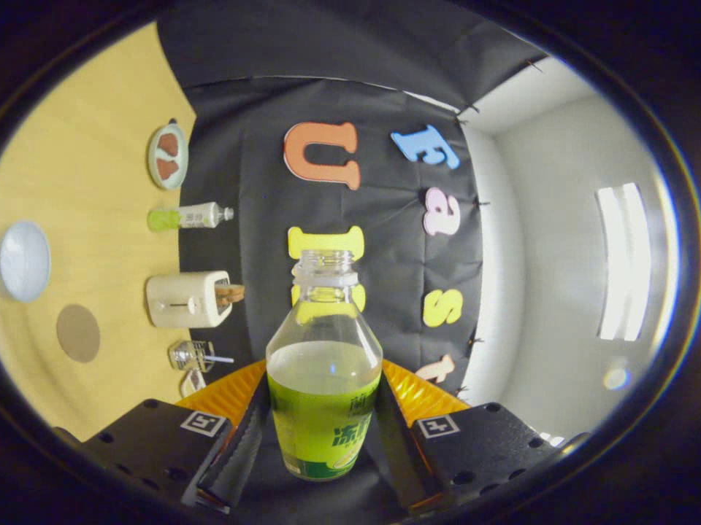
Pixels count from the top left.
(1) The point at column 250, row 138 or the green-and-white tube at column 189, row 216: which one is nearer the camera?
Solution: The green-and-white tube at column 189, row 216
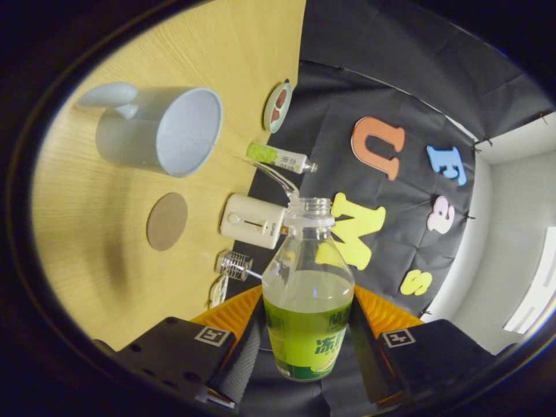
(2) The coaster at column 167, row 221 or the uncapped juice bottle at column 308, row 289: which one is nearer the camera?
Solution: The uncapped juice bottle
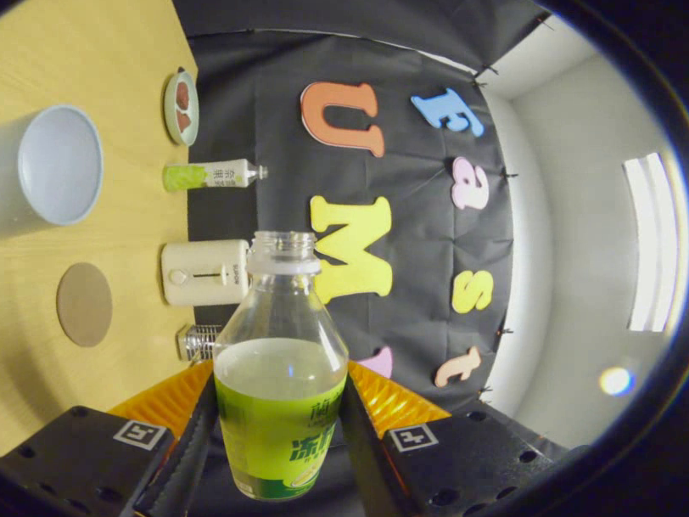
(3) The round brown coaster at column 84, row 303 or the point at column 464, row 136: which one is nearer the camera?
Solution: The round brown coaster at column 84, row 303
